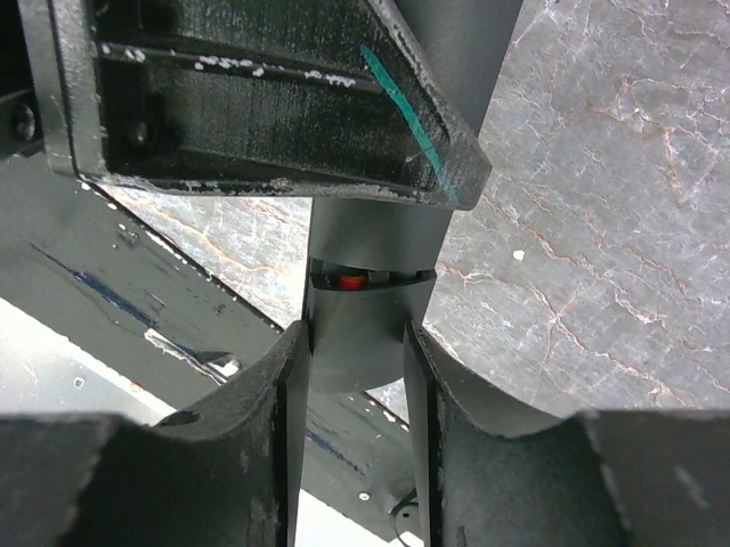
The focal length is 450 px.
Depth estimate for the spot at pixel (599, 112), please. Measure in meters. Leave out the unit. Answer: 0.24
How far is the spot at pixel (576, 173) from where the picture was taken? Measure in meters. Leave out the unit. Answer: 0.26
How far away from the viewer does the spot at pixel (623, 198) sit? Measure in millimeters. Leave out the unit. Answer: 264
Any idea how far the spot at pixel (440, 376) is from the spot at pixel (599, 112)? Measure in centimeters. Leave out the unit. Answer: 22
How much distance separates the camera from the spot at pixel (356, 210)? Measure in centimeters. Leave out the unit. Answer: 12
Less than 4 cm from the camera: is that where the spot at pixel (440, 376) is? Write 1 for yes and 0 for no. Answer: 0
